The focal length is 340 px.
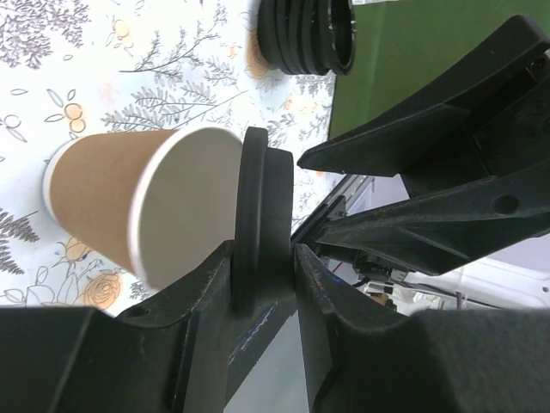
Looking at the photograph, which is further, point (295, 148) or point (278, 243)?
point (295, 148)

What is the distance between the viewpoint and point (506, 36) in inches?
6.03

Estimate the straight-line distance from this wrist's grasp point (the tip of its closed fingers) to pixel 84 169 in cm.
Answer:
9.3

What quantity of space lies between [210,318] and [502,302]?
47.4 cm

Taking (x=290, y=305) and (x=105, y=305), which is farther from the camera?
(x=290, y=305)

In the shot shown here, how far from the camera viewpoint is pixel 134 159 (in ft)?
0.455

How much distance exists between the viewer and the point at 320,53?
0.973 feet

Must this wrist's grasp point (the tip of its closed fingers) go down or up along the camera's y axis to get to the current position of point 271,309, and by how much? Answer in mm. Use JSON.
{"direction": "down", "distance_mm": 118}

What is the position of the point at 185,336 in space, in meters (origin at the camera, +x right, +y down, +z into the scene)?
(-0.013, 0.020, 0.054)

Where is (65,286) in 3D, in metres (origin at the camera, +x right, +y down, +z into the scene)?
(-0.125, 0.047, 0.206)

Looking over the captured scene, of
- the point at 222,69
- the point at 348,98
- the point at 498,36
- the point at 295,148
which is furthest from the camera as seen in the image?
the point at 348,98

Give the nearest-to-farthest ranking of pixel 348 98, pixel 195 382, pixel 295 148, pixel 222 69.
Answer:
pixel 195 382
pixel 222 69
pixel 295 148
pixel 348 98

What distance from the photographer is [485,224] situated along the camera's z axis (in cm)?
16.4

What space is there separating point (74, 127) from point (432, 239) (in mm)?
204

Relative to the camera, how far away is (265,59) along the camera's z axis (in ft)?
1.114

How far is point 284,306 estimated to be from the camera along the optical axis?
494 millimetres

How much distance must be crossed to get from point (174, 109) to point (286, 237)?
0.555ft

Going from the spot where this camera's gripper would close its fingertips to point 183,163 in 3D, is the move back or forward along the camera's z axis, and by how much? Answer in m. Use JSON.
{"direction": "forward", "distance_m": 0.026}

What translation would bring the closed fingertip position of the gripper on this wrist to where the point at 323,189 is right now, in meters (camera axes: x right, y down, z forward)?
(0.090, -0.050, 0.395)

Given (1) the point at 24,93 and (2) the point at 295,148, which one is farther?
(2) the point at 295,148

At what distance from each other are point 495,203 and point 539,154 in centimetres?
3.9

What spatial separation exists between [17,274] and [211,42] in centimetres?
21.4

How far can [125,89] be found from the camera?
8.50 inches

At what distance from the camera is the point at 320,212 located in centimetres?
54.6

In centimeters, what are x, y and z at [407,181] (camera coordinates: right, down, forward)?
(8.9, -1.8, 21.5)

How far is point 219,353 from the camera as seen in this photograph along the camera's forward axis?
0.090 metres

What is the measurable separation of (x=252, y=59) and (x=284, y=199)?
0.237 meters
